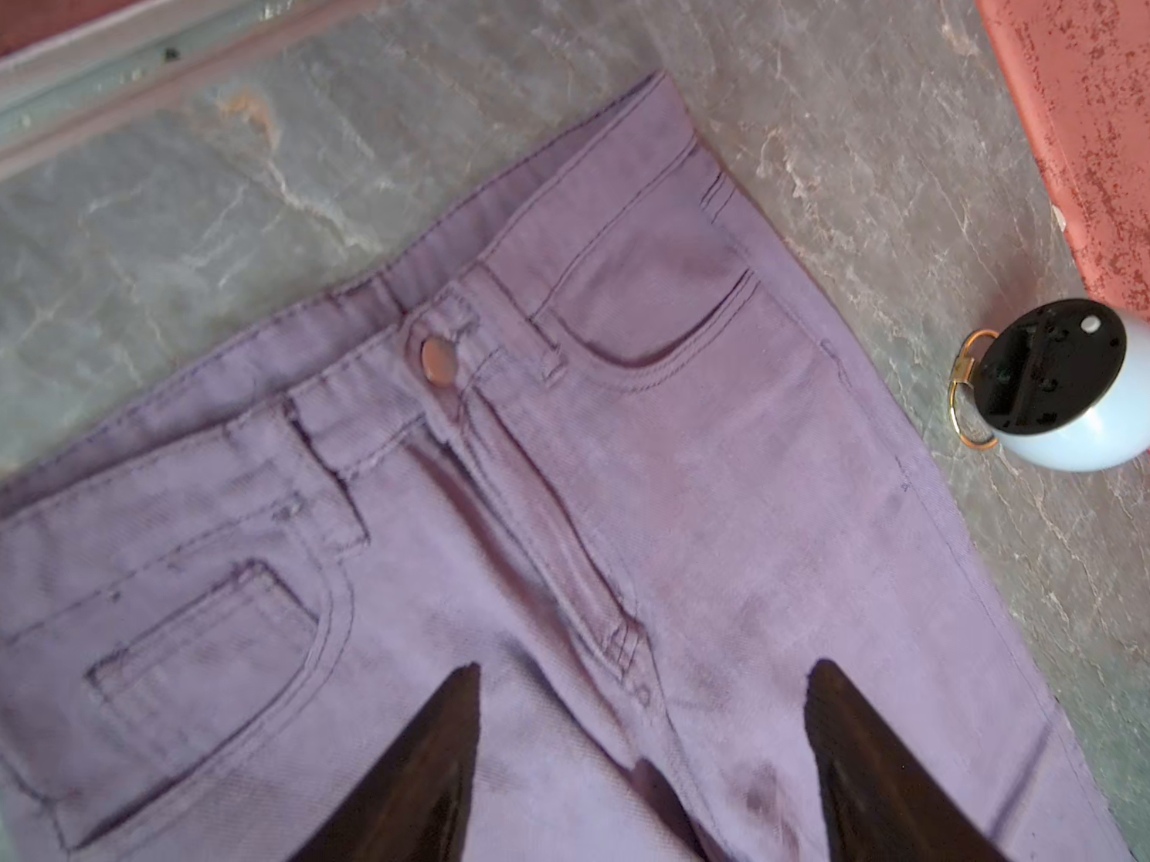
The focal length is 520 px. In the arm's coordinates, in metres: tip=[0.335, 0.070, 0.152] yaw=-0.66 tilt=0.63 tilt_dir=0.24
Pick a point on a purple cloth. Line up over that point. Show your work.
Purple cloth: pixel (657, 512)
Going straight down, the gripper lands at: (510, 537)
Gap right in the image ≈ 0.071 m
Gap up in the image ≈ 0.001 m
Image right, in the arm's axes = (cos(yaw), sin(yaw)) = (cos(-0.66), sin(-0.66)) = (0.790, -0.613)
Image up, in the arm's axes = (-sin(yaw), cos(yaw)) = (0.613, 0.790)
Move = gap right · image right + gap up · image up = 0.071 · (0.790, -0.613) + 0.001 · (0.613, 0.790) = (0.057, -0.043) m
Goal = tip + move = (0.335, 0.070) + (0.057, -0.043) = (0.392, 0.027) m
Length of the move = √(0.057² + (-0.043)²) = 0.071 m
Lined up already (within 0.02 m)? 0.071 ≥ 0.02, so no
